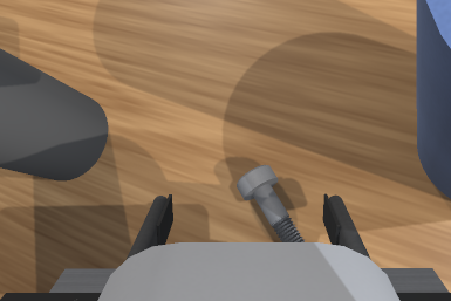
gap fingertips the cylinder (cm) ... 9
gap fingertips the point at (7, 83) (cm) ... 9
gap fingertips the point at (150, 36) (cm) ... 10
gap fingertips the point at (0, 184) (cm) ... 13
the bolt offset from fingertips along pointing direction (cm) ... 1
